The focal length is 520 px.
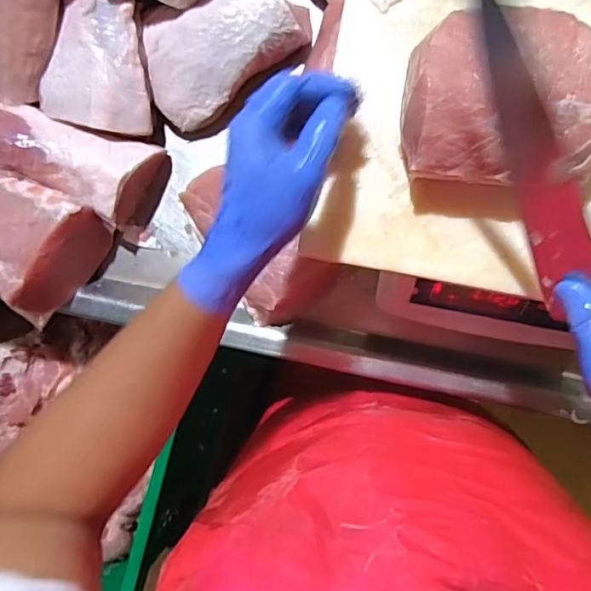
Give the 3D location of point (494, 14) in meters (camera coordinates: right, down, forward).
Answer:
(0.102, -0.143, 0.246)

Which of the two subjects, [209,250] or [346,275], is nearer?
[209,250]

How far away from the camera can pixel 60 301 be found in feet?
1.89

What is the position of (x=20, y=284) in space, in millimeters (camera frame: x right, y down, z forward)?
(-254, -14, 522)

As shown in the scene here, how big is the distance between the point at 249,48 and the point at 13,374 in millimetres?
543

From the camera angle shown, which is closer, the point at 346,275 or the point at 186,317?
the point at 186,317

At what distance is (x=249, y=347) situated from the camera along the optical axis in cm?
55.0

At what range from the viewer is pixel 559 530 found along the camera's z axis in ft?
0.95

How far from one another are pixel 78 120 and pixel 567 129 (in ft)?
1.49

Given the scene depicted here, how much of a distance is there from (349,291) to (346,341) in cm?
5.6

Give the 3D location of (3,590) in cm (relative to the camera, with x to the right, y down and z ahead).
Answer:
(-13.3, 13.5, 26.9)

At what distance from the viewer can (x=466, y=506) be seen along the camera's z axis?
287mm

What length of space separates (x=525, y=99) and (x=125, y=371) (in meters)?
0.29

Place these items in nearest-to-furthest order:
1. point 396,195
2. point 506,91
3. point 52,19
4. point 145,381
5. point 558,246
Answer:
point 506,91 → point 558,246 → point 145,381 → point 396,195 → point 52,19

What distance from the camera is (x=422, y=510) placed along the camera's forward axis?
27.6 centimetres

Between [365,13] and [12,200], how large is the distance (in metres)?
0.38

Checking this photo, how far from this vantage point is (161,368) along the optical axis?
34.5cm

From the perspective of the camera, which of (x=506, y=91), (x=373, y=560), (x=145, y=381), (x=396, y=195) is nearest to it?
(x=373, y=560)

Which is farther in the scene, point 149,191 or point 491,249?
point 149,191

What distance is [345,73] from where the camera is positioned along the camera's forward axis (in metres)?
0.39

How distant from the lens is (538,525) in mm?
290

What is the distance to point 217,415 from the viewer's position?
85.7 cm

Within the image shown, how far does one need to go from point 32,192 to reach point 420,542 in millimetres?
481
